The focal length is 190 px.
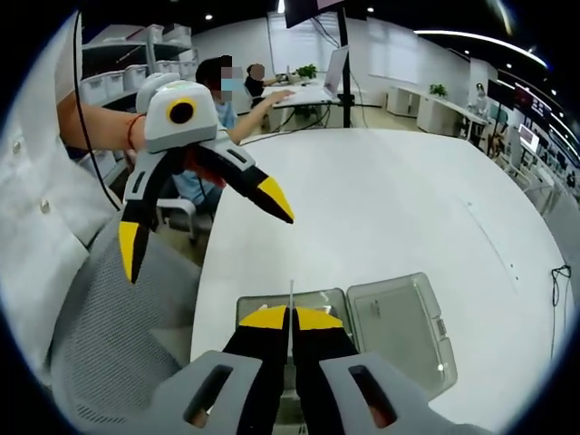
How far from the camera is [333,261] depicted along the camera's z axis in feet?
0.871

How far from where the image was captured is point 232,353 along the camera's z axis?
0.190ft

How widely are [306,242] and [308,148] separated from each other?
0.350 metres

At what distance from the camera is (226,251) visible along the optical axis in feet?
0.968

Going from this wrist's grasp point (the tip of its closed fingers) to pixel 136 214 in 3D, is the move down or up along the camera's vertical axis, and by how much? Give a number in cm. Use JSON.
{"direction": "up", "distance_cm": 6.8}

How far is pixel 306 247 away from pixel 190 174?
753 millimetres

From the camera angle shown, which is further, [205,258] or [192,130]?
[205,258]

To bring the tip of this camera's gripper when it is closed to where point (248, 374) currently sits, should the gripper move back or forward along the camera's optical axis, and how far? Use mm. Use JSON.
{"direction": "back", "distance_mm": 79}

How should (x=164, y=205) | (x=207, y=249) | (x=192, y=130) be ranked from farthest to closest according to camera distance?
(x=164, y=205)
(x=207, y=249)
(x=192, y=130)

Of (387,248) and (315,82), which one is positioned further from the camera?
(315,82)

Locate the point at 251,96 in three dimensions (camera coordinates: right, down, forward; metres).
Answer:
(-0.683, -2.201, 2.799)

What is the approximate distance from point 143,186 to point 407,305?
30.0 centimetres

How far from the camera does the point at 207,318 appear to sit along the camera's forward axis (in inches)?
8.48

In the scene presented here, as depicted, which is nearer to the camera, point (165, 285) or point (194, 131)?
point (194, 131)

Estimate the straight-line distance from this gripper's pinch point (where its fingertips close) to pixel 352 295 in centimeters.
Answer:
9.4

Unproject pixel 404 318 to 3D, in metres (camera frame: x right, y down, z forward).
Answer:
(0.130, 0.109, 0.170)

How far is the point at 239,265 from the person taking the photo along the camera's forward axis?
10.79 inches

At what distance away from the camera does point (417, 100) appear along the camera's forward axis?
3.015 metres

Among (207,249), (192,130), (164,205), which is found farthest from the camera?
(164,205)

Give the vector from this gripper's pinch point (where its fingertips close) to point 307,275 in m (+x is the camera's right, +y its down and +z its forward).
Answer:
(0.019, 0.011, 0.128)

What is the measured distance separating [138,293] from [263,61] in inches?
201.34

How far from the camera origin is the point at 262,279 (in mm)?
255

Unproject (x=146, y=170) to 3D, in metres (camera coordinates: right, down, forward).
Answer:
(-0.135, -0.048, 0.138)

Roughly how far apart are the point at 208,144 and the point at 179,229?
88.9cm

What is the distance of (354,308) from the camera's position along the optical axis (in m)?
0.185

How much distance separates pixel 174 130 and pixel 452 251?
1.395 feet

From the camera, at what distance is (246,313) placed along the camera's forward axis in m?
0.185
